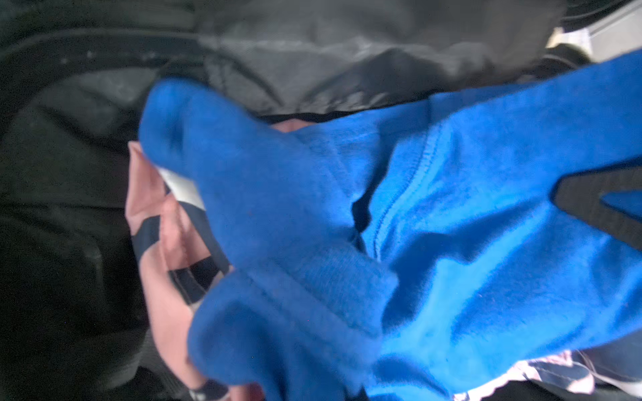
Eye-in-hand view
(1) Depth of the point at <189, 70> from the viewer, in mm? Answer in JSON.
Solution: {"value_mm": 87}
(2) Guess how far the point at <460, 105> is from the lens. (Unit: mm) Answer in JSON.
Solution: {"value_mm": 122}
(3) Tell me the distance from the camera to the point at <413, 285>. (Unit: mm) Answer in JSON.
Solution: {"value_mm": 115}
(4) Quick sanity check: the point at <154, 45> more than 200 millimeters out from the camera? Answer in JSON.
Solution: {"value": false}
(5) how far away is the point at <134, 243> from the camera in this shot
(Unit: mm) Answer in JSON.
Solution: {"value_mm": 92}
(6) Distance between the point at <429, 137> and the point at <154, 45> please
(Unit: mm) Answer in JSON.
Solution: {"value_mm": 122}
